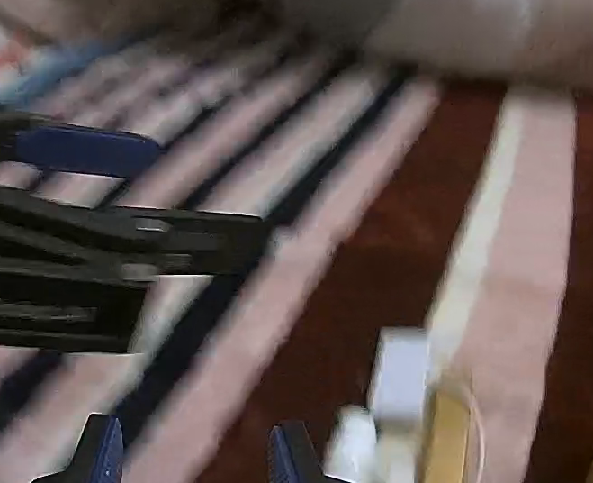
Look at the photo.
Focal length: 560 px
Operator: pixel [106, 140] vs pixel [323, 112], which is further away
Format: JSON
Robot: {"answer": "pixel [323, 112]"}
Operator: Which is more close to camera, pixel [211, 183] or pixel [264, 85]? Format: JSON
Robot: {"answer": "pixel [211, 183]"}
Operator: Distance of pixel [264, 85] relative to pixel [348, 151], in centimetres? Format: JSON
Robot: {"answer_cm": 16.5}
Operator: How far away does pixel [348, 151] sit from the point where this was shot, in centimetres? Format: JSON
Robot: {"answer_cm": 47.5}
